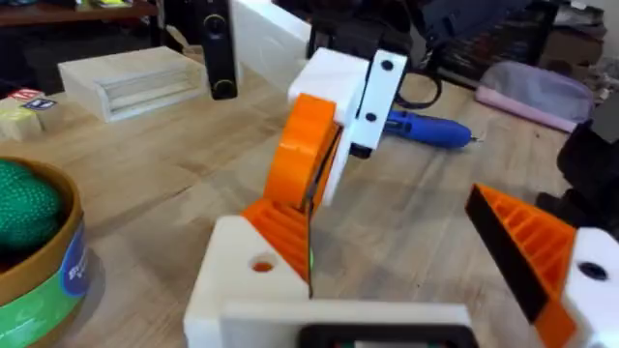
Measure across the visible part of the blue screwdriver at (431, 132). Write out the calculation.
Real size ≈ 4.4 cm
Edge pixels: (429, 144), (435, 118)
Size in pixels = √((435 − 429)² + (144 − 118)²) = 27 px
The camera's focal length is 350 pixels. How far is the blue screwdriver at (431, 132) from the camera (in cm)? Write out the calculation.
Distance from the camera = focal length × real size ÷ size in pixels = 350 × 4.4 ÷ 27 = 57.0 cm
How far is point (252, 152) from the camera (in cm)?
52.2
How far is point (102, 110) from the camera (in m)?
0.518
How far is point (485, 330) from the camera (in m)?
0.335
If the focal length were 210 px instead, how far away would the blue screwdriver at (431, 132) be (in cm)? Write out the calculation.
Distance from the camera = focal length × real size ÷ size in pixels = 210 × 4.4 ÷ 27 = 34.2 cm
